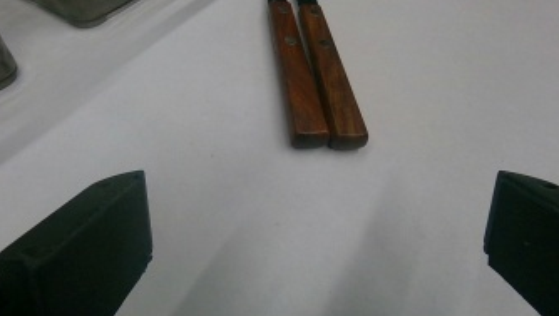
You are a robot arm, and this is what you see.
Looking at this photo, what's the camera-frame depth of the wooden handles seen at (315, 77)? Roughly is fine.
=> 18 cm.
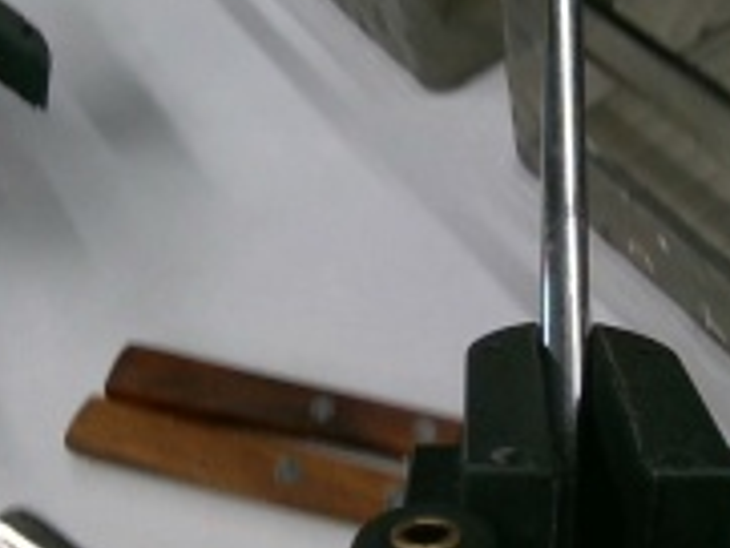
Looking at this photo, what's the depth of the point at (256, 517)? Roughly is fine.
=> 21 cm.
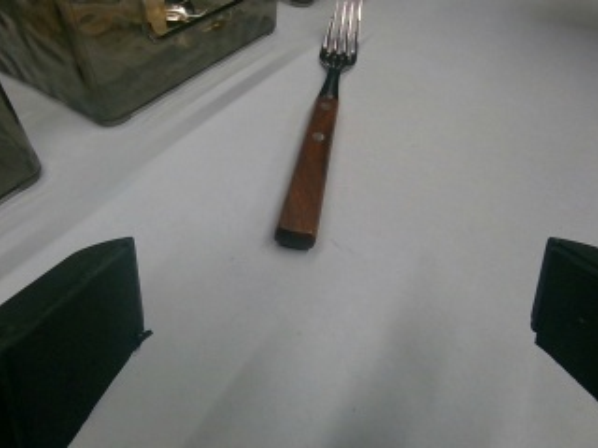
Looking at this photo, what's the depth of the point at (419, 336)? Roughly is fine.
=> 14 cm.
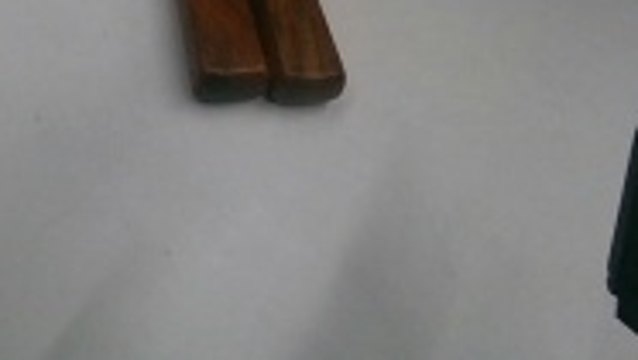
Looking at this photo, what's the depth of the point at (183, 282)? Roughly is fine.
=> 14 cm.
